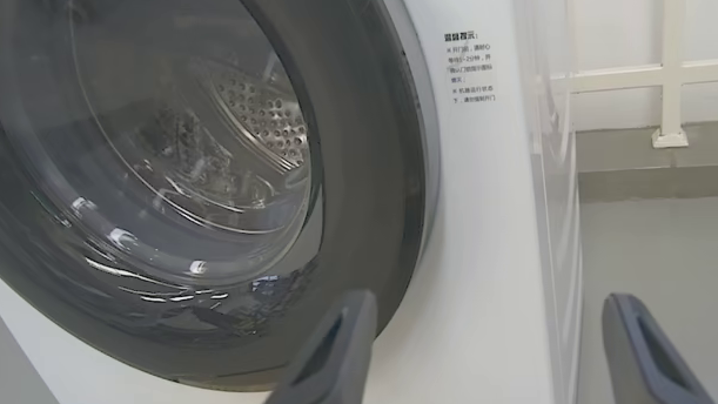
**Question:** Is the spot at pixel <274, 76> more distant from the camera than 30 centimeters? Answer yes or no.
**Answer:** Yes

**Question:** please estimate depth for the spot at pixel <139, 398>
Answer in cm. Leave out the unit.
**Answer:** 67.5

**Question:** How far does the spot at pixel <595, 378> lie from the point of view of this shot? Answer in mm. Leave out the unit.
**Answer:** 706

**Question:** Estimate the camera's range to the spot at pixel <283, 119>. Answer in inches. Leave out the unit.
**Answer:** 18.5

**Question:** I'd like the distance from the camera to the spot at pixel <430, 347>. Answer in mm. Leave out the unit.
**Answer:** 495

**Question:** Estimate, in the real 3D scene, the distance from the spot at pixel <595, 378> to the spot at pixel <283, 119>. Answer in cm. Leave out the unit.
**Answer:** 51.9

